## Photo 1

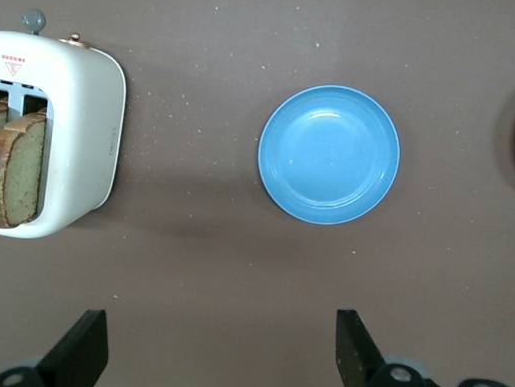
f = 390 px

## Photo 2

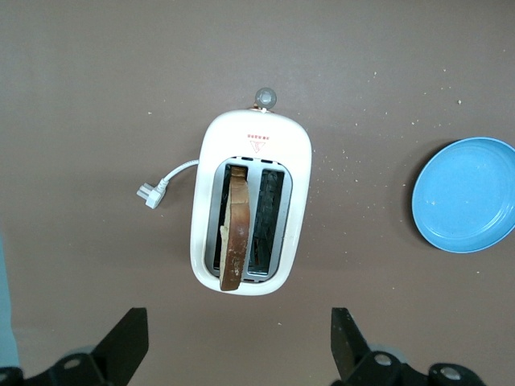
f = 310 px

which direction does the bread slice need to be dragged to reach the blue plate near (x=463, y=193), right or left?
Right
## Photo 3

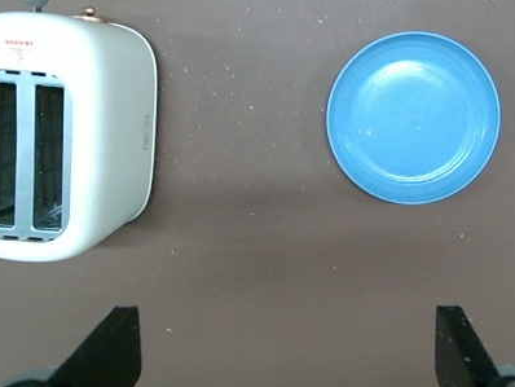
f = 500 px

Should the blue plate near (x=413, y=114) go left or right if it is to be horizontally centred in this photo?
Left
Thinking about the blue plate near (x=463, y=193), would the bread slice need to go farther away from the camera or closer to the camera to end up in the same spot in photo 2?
Farther
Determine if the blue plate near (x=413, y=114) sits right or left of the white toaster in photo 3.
Right
